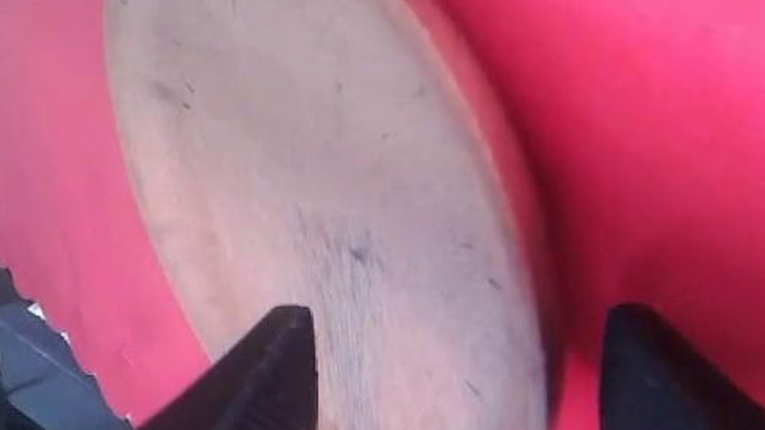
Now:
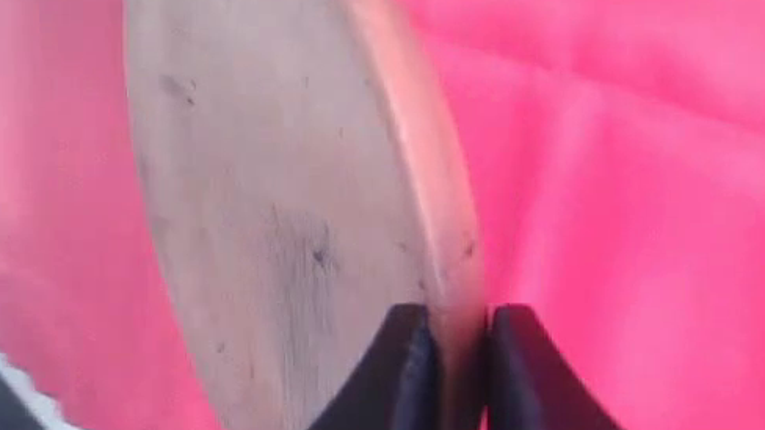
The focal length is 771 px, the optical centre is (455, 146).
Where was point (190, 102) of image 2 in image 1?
moved
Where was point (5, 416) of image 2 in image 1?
out of view
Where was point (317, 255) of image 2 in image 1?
moved
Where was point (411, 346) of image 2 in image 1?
on the gripper
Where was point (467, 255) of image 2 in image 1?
moved
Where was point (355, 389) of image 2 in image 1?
on the gripper
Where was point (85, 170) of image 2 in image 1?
out of view
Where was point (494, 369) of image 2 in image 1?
on the gripper
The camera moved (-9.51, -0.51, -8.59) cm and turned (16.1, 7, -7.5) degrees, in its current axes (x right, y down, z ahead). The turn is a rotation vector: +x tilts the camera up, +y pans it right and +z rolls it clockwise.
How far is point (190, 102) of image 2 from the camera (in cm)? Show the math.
In image 1: it moved, so can't triangulate
Depth ≈ 20.0 cm
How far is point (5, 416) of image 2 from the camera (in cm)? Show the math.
In image 1: out of view, so can't triangulate
Depth ≈ 53.6 cm
